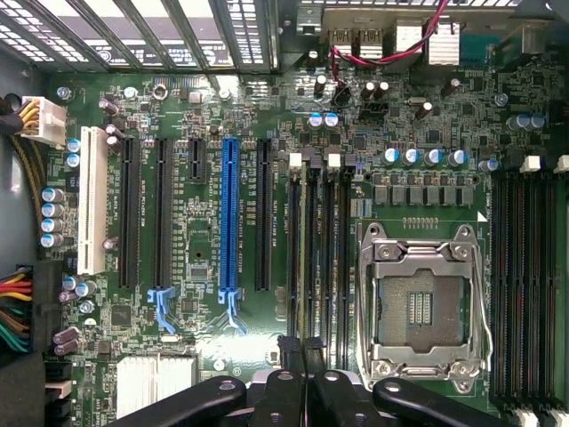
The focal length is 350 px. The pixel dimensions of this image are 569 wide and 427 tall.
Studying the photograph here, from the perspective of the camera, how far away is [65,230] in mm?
214

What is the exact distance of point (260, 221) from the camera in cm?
21.3

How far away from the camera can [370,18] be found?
0.615ft

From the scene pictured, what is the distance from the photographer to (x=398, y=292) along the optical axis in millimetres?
212

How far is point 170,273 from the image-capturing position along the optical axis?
213 mm

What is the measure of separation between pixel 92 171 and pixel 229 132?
0.08 metres

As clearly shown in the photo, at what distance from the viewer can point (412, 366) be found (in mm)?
210

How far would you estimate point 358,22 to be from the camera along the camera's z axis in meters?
0.19

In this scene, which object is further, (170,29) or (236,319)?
(236,319)

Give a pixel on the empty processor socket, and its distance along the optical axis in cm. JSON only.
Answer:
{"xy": [422, 307], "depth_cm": 21.2}

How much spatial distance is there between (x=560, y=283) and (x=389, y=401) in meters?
0.19

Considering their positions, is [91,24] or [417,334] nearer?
[91,24]

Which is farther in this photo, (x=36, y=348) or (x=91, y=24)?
(x=36, y=348)

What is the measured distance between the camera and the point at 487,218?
0.705ft

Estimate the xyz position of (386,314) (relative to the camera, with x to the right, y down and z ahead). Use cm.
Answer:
(6.2, 5.9, 21.1)

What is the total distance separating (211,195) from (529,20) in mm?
203

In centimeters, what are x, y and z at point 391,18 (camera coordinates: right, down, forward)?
(5.8, -10.8, 18.8)

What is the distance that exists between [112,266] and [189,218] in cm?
5.6
